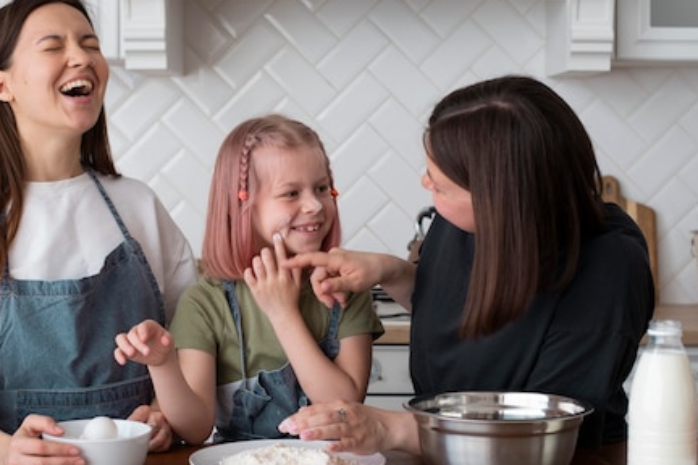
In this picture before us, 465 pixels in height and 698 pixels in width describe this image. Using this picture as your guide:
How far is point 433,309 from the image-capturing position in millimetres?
1938

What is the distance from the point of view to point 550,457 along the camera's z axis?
1.48 m

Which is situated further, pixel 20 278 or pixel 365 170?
pixel 365 170

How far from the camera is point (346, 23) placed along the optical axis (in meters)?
3.53

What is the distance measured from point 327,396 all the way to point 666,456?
577 mm

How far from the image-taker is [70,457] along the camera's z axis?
1525 mm

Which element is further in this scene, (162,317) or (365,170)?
(365,170)

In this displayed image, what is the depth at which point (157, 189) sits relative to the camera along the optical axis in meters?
3.51

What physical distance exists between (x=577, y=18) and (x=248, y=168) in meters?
1.50

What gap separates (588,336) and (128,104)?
207 cm

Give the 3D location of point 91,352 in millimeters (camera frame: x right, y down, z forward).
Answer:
(-386, 181, 1871)

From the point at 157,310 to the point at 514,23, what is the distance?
6.17 feet

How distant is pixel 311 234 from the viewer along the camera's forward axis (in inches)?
77.5

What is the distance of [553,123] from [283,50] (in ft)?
6.14

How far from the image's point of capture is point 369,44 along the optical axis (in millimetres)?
3541

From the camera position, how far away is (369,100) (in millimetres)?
3554

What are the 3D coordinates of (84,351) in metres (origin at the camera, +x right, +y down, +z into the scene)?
(-0.40, 0.18, 1.87)

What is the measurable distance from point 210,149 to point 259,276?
171 centimetres

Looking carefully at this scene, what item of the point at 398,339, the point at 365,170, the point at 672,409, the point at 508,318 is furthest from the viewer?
the point at 365,170

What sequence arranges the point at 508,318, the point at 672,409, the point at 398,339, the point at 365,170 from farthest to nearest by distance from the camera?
the point at 365,170 → the point at 398,339 → the point at 508,318 → the point at 672,409

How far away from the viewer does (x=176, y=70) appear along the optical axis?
3451 mm

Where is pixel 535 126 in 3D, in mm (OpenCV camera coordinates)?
(256, -145, 1736)

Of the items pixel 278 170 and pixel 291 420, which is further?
pixel 278 170
